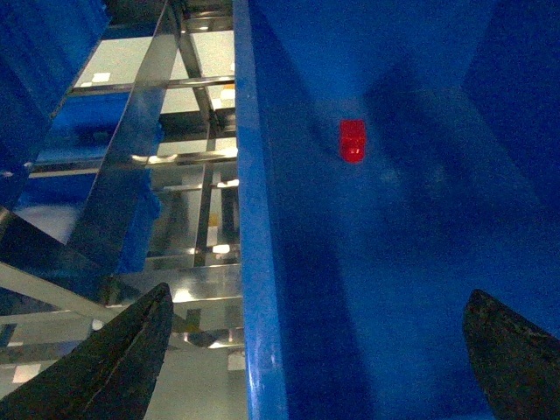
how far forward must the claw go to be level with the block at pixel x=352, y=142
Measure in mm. 365 millimeters
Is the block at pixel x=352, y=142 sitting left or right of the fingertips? right
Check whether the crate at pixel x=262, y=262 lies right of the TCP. no
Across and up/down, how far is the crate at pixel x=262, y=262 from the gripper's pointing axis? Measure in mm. 23 millimeters to the left; 48 millimeters down
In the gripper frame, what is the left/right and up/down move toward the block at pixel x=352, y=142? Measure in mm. 71 millimeters to the right; 73 millimeters down
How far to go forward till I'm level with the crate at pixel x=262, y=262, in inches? 3.1 inches
